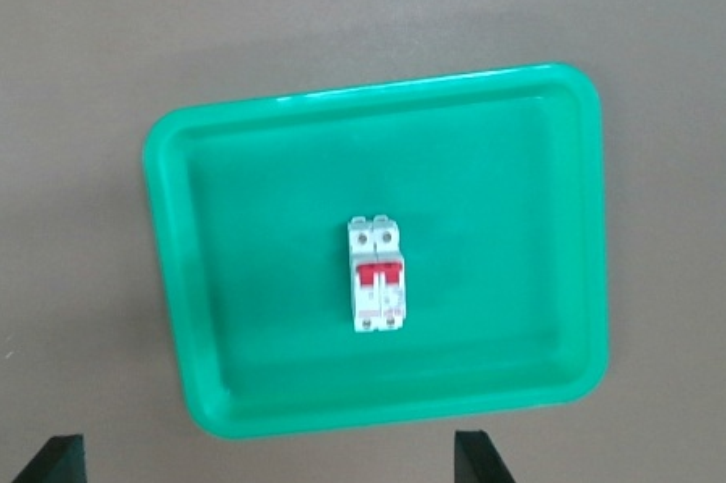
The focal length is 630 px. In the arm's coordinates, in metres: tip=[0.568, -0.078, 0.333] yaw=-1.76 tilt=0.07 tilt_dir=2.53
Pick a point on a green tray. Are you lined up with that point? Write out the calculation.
Green tray: pixel (566, 231)
Where the gripper would land: (305, 215)
Error right in the image ≈ 0.202 m
Error up in the image ≈ -0.013 m
Image right, in the arm's axes = (cos(yaw), sin(yaw)) = (cos(-1.76), sin(-1.76)) = (-0.188, -0.982)
Image up, in the arm's axes = (-sin(yaw), cos(yaw)) = (0.982, -0.188)
Move = error right · image right + error up · image up = 0.202 · (-0.188, -0.982) + (-0.013) · (0.982, -0.188) = (-0.051, -0.196) m
New position = tip + move = (0.568, -0.078) + (-0.051, -0.196) = (0.517, -0.274) m
Distance to move = √((-0.051)² + (-0.196)²) = 0.203 m
Lined up (within 0.02 m)? 0.203 ≥ 0.02, so no
